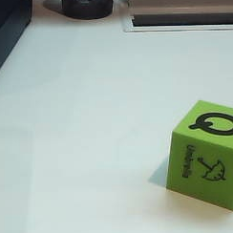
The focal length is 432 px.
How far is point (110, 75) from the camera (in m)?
0.470
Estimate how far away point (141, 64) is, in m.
0.492
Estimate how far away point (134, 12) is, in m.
0.634
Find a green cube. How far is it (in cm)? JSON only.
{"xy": [216, 154], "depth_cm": 27.9}
